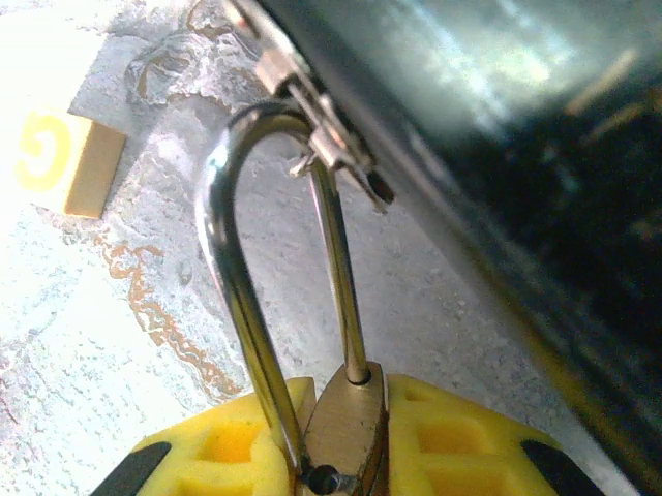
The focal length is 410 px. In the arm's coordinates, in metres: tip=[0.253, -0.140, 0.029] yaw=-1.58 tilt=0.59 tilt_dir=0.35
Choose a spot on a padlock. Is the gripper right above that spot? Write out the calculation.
Padlock: at (347, 411)
Where the gripper would land: (341, 401)
Offset right in the image: about 0.004 m
Offset up in the image: about 0.001 m
Image right, in the arm's axes = (cos(yaw), sin(yaw)) = (cos(-1.58), sin(-1.58)) = (-0.009, -1.000)
Image up, in the arm's axes = (-sin(yaw), cos(yaw)) = (1.000, -0.009)
Move = offset right * image right + offset up * image up = 0.004 * (-0.009, -1.000) + 0.001 * (1.000, -0.009) = (0.001, -0.004) m
New position = tip + move = (0.253, -0.140) + (0.001, -0.004) = (0.254, -0.144) m
Distance to move = sqrt(0.001^2 + (-0.004)^2) = 0.004 m
Lined up (within 0.02 m)? 0.004 < 0.02, so yes
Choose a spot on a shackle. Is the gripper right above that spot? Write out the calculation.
Shackle: at (229, 258)
Where the gripper would land: (341, 401)
Offset right in the image: about -0.002 m
Offset up in the image: about 0.029 m
Image right, in the arm's axes = (cos(yaw), sin(yaw)) = (cos(-1.58), sin(-1.58)) = (-0.009, -1.000)
Image up, in the arm's axes = (-sin(yaw), cos(yaw)) = (1.000, -0.009)
Move = offset right * image right + offset up * image up = -0.002 * (-0.009, -1.000) + 0.029 * (1.000, -0.009) = (0.029, 0.002) m
New position = tip + move = (0.253, -0.140) + (0.029, 0.002) = (0.282, -0.138) m
Distance to move = sqrt(0.029^2 + 0.002^2) = 0.029 m
Lined up (within 0.02 m)? 0.029 >= 0.02, so no
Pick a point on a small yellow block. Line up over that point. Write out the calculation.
Small yellow block: at (78, 160)
Where the gripper would land: (341, 401)
Offset right in the image: about -0.083 m
Offset up in the image: about 0.064 m
Image right, in the arm's axes = (cos(yaw), sin(yaw)) = (cos(-1.58), sin(-1.58)) = (-0.009, -1.000)
Image up, in the arm's axes = (-sin(yaw), cos(yaw)) = (1.000, -0.009)
Move = offset right * image right + offset up * image up = -0.083 * (-0.009, -1.000) + 0.064 * (1.000, -0.009) = (0.065, 0.082) m
New position = tip + move = (0.253, -0.140) + (0.065, 0.082) = (0.318, -0.058) m
Distance to move = sqrt(0.065^2 + 0.082^2) = 0.105 m
Already lined up (within 0.02 m)? 0.105 >= 0.02, so no
